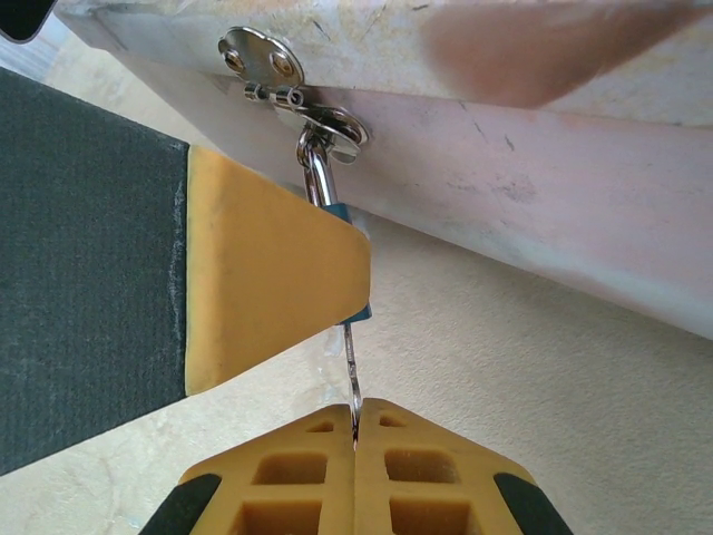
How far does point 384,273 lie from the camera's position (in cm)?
16.6

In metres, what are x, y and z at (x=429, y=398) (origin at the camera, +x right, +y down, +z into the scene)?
(0.024, 0.043, 0.141)

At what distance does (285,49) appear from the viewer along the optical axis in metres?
0.08

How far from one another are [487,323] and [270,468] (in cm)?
8.9

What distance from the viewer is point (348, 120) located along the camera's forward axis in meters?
0.09

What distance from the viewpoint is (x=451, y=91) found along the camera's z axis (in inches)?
2.45

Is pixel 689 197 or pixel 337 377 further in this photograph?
pixel 337 377

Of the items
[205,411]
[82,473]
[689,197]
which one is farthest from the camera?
[82,473]

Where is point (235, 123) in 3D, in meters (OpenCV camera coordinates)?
(-0.041, -0.049, 0.152)

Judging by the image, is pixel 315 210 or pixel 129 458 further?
pixel 129 458

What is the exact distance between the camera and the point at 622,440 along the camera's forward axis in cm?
11.0

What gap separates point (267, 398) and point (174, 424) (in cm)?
5.9

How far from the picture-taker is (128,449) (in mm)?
216

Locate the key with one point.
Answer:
(352, 373)

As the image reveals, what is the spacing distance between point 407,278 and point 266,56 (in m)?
0.10

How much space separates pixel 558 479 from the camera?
0.378ft

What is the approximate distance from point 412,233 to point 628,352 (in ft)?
0.26

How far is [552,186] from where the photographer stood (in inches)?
2.95
